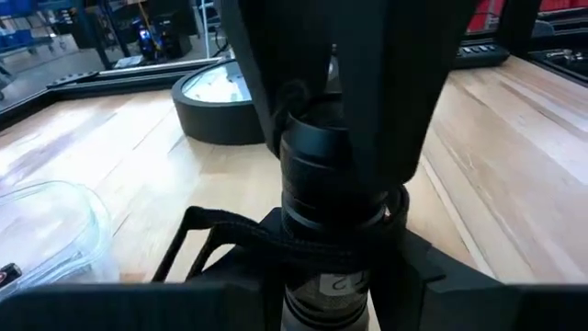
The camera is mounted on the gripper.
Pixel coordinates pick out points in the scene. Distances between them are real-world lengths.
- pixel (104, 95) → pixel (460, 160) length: 51.0cm
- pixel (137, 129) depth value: 34.9cm
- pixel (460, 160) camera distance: 23.3cm
